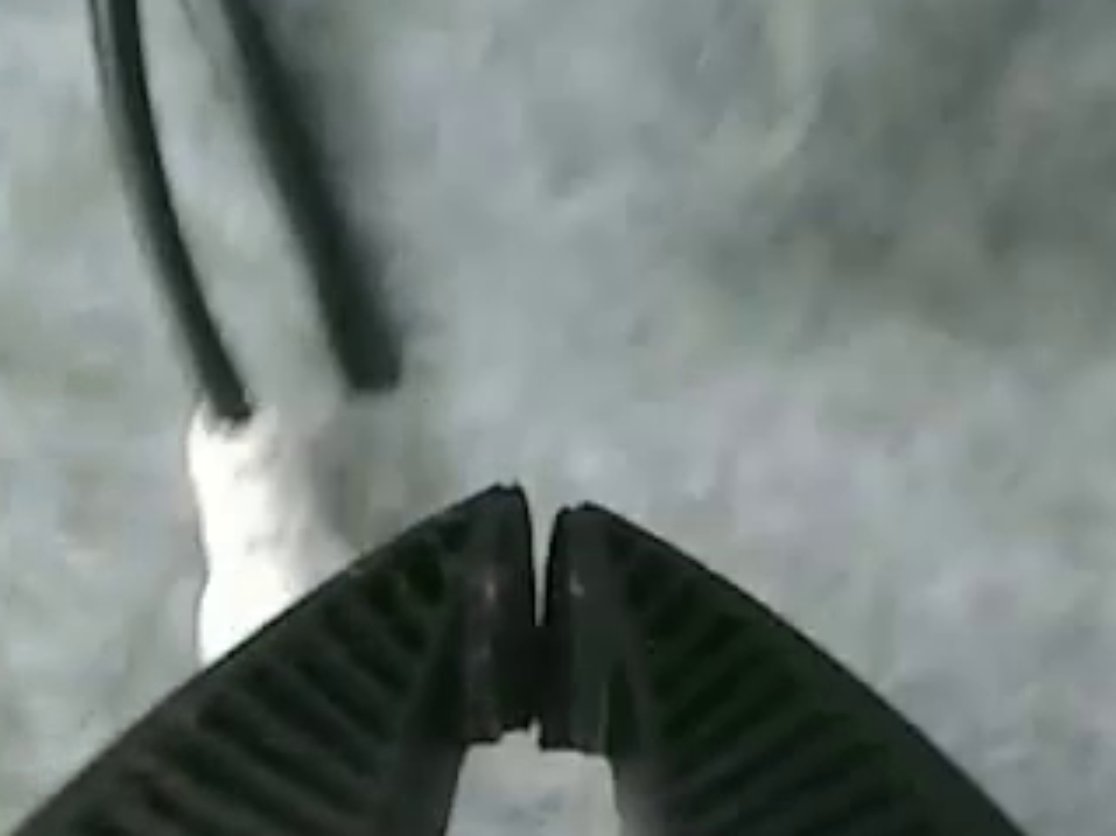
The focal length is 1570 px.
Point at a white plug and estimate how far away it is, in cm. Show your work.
Location: (264, 533)
Edge pixels: (202, 537), (331, 530)
Size in pixels = sqrt((331 - 202)^2 + (537 - 530)^2) = 129 px
Physical size ≈ 1.3 cm
Distance from the camera = focal length * physical size / size in pixels = 1570 * 1.3 / 129 = 15.8 cm
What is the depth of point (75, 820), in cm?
9.1
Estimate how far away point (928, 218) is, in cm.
13.7
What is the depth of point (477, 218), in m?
0.138
